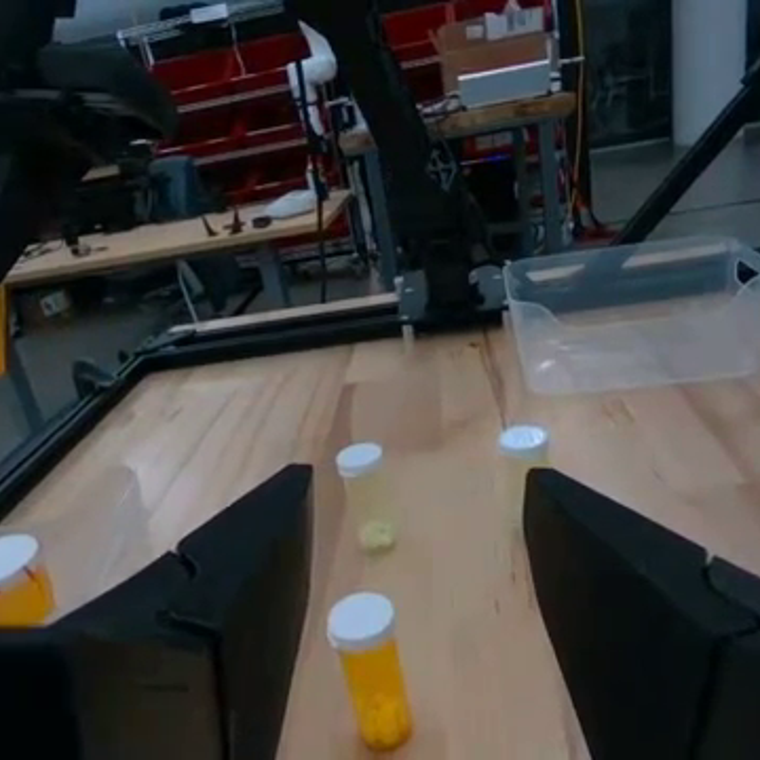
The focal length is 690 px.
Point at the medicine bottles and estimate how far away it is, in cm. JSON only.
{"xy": [366, 670], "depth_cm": 26.6}
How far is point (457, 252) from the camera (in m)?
0.730
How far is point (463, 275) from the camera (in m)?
0.740
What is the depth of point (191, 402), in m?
0.687
